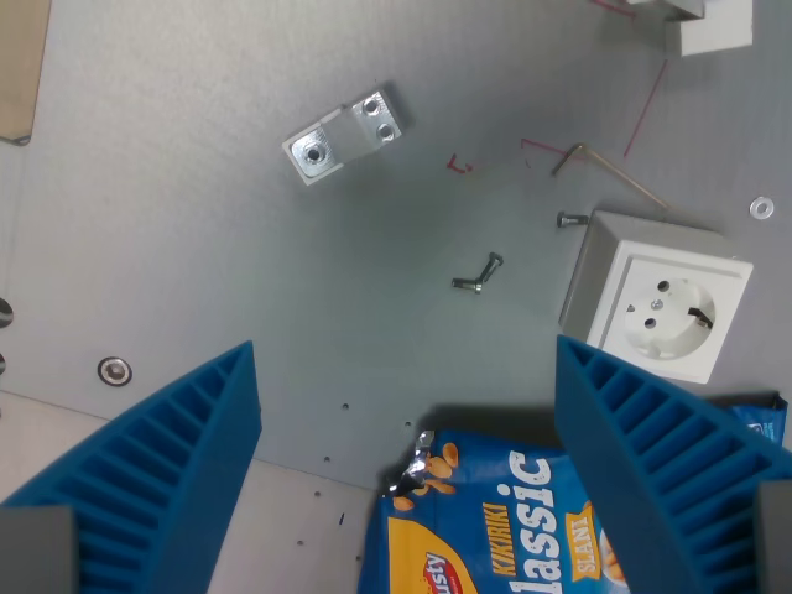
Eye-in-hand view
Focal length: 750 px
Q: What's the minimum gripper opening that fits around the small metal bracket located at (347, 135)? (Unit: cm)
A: 2.4 cm
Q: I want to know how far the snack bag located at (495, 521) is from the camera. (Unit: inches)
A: 15.8 in
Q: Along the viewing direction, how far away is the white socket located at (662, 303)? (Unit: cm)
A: 35.1 cm
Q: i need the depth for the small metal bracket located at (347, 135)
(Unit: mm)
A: 337 mm
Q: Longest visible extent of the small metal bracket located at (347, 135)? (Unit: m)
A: 0.053 m
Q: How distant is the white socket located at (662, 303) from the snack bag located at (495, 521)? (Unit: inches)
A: 5.7 in
